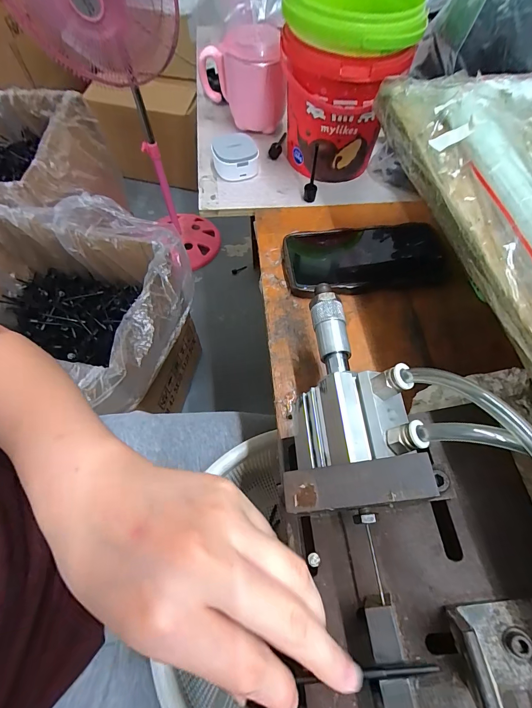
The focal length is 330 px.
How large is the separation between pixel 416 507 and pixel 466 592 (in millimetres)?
47

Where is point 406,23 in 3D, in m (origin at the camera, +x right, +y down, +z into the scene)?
(0.123, -0.287, 0.292)

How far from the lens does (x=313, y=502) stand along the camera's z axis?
0.15 meters

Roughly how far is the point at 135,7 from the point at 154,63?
51.2 cm

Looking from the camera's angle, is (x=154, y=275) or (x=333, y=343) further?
(x=154, y=275)

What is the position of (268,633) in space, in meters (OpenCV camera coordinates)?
(0.001, 0.105, 0.121)

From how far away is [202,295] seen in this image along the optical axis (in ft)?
4.12

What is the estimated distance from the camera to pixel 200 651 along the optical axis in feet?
0.38

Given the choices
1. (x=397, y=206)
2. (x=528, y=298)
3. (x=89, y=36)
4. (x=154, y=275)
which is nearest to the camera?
(x=528, y=298)

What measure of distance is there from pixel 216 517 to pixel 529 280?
0.613ft

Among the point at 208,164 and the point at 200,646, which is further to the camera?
the point at 208,164

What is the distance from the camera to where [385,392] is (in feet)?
0.60

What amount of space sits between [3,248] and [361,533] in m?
0.98

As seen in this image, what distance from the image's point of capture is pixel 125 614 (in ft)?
0.38

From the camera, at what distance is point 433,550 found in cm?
18.7

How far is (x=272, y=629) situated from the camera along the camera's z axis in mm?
121

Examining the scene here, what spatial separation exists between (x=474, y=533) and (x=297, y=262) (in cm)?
42.9

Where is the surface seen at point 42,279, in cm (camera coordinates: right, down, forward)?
(-56.0, -18.7, 87.3)

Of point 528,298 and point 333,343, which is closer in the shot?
point 528,298

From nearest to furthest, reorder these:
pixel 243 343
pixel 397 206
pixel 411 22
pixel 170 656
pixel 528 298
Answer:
pixel 170 656, pixel 528 298, pixel 411 22, pixel 397 206, pixel 243 343

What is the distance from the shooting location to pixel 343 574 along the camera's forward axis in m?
0.20

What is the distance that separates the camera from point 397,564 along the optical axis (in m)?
0.19

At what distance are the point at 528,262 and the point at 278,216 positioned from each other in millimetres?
279
